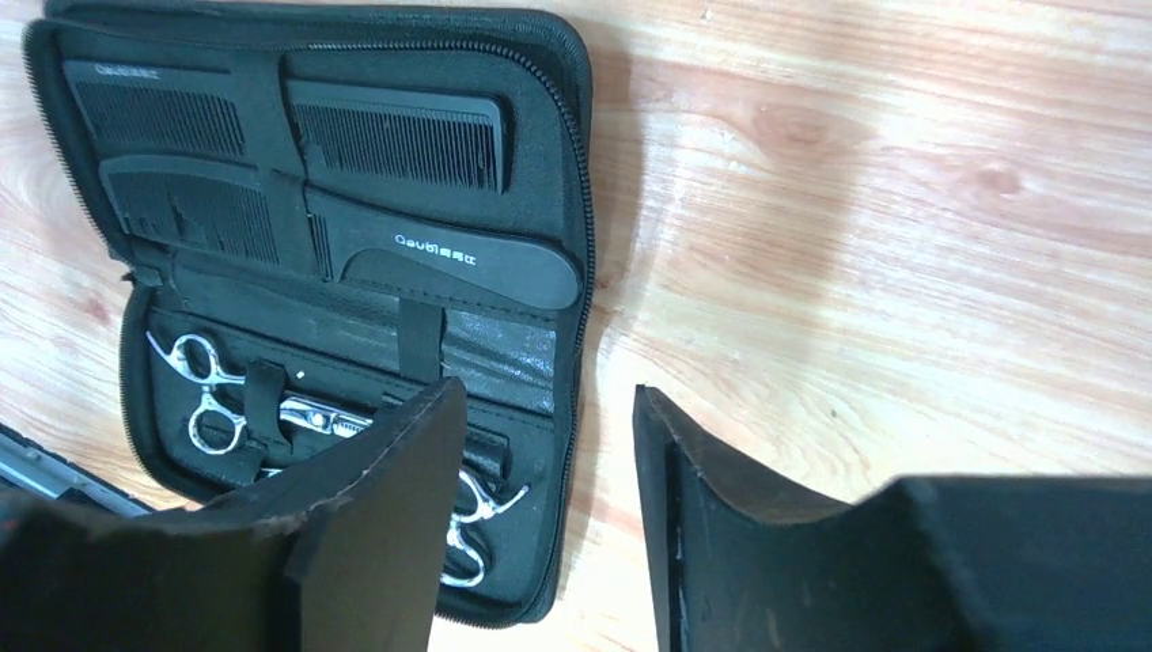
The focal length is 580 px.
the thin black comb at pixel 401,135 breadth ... 26 mm
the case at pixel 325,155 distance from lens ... 188 mm
